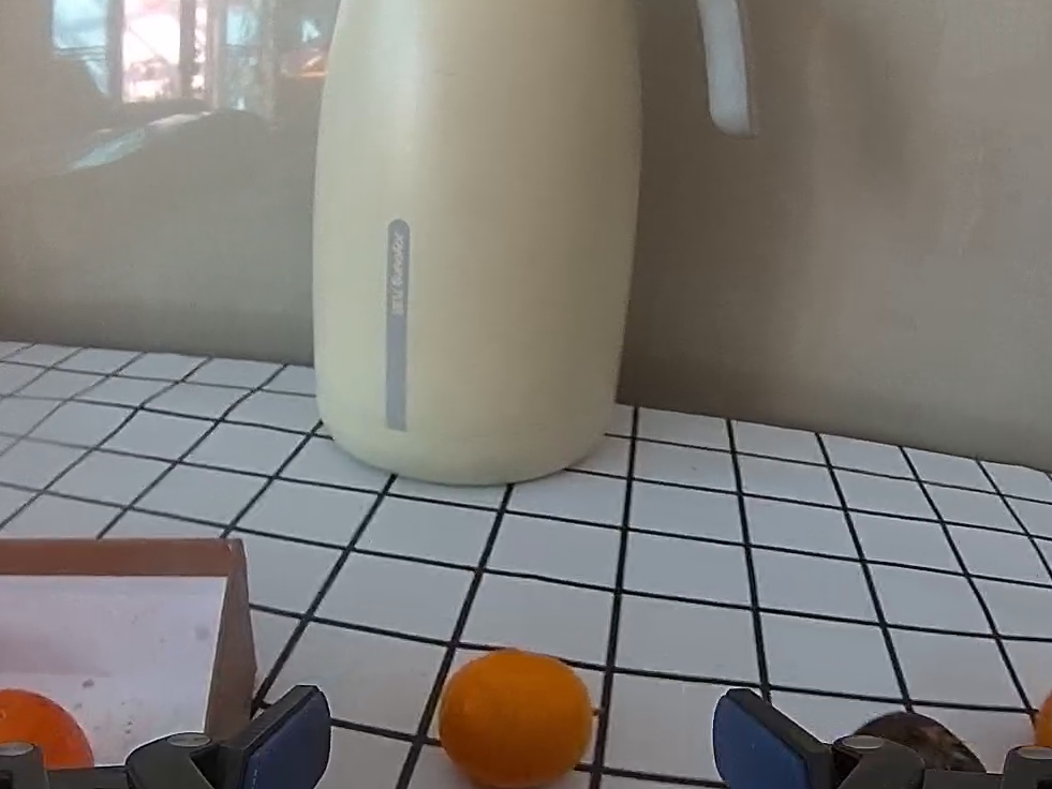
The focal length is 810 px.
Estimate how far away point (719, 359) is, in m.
0.420
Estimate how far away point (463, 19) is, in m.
0.238
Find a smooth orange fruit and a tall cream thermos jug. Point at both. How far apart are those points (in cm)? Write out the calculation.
Smooth orange fruit: at (514, 714), depth ~ 18.2 cm
Tall cream thermos jug: at (478, 152), depth ~ 25.7 cm
Offset in the image plane ~ 17.1 cm
Depth offset = 25.7 - 18.2 = 7.5 cm
Distance = sqrt(offset in the image plane**2 + depth offset**2) = sqrt(17.1**2 + 7.5**2) = 18.7 cm
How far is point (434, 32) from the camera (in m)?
0.241
